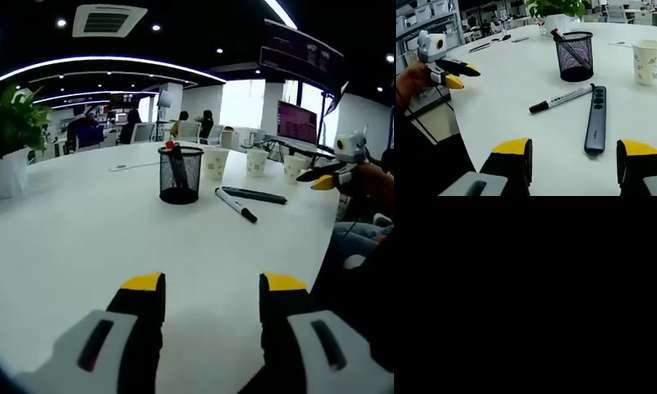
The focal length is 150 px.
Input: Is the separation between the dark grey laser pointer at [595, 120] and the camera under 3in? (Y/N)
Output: N
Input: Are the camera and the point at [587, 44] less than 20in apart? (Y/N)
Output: Y
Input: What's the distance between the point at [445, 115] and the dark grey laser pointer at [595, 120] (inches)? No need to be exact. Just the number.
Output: 87
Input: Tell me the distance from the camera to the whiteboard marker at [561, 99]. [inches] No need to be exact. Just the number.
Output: 11
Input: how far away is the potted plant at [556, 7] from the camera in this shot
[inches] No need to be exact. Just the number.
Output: 26
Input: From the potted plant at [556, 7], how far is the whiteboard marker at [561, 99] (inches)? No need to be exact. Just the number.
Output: 24
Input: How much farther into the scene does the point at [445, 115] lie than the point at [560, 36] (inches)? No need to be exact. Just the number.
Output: 66
